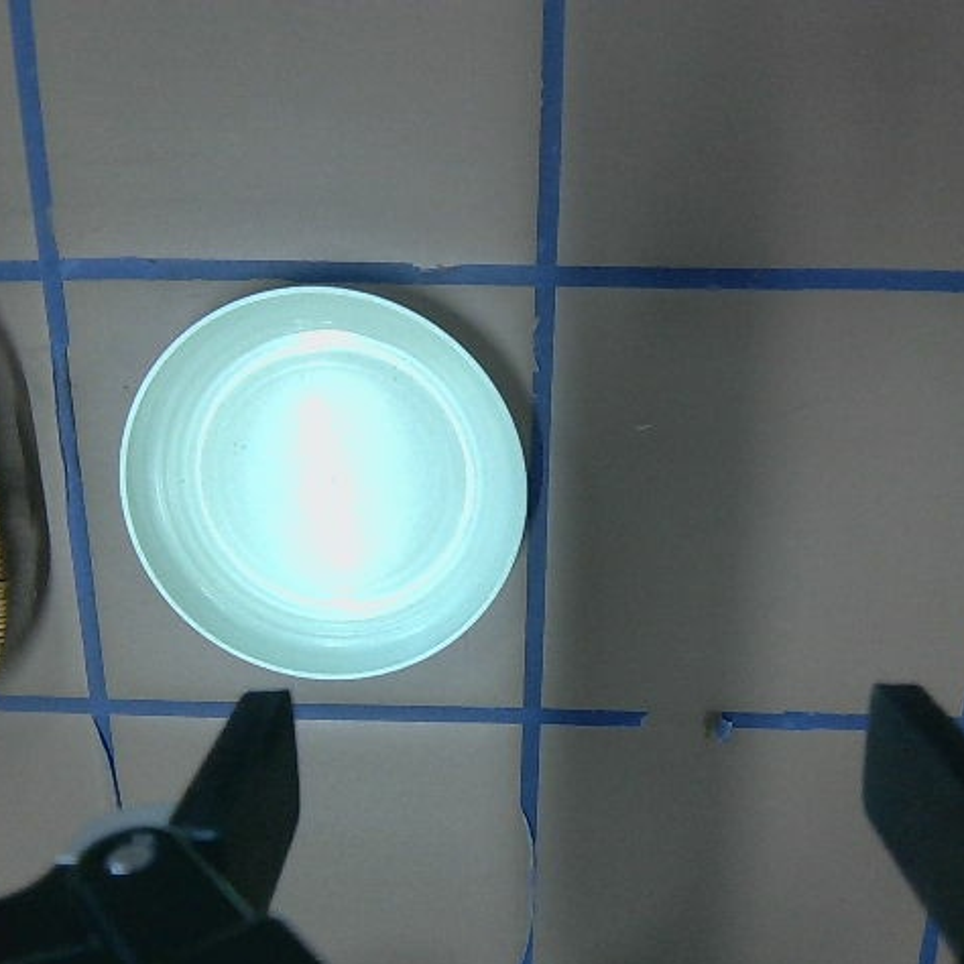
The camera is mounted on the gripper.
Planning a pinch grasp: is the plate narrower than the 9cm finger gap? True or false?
False

